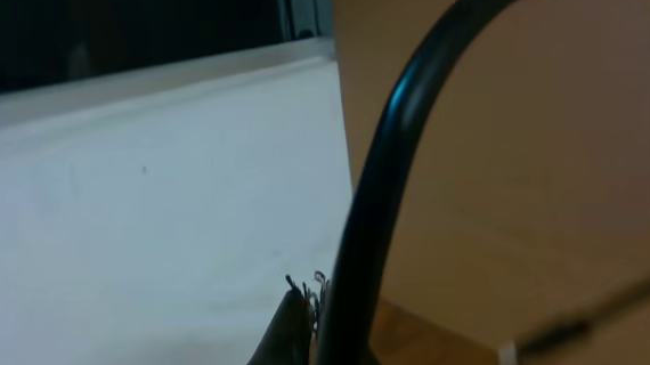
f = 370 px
From the camera's point of view, is the surface at [474, 282] more than 30 centimetres away?
Answer:
yes
Need the farther of the surface at [601, 308] and the surface at [151, 266] from the camera.
Answer:
surface at [601, 308]
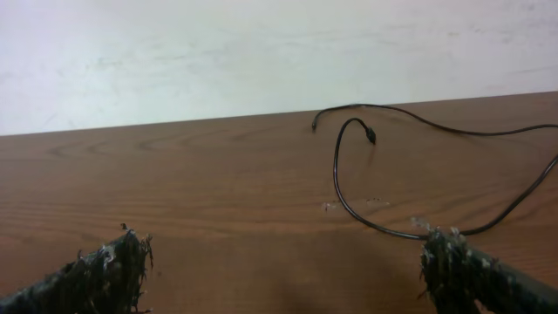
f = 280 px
From the camera's point of view, is the surface at [78, 185] more than 78 centimetres away?
Answer:
no
Need the farther of the surface at [333, 162] and the surface at [449, 104] from the camera.
Answer:
surface at [449, 104]
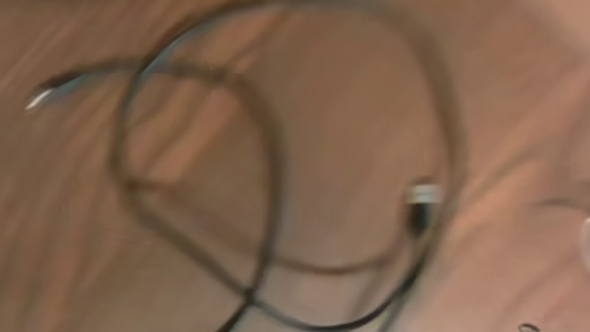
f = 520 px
From the camera's point of view, is the surface at [275, 189] more than 50 centimetres away?
Answer:
no
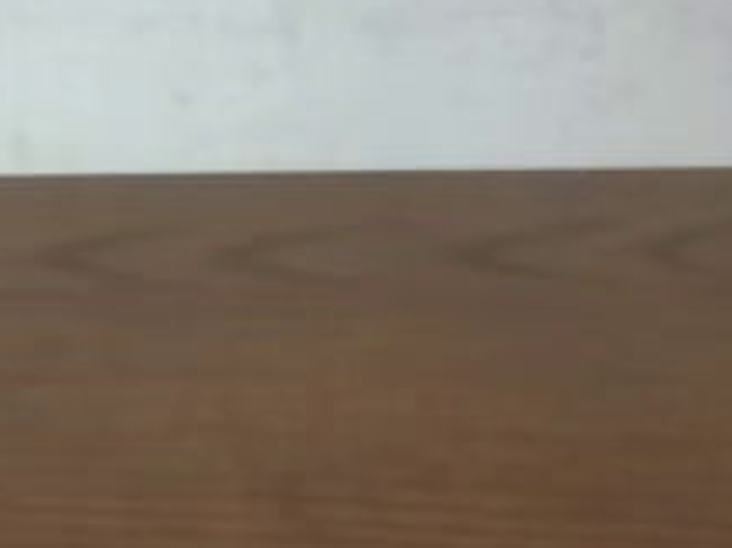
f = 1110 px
From the camera's point of view, is the surface at [124, 90] more than 40 centimetres away?
Answer:
yes
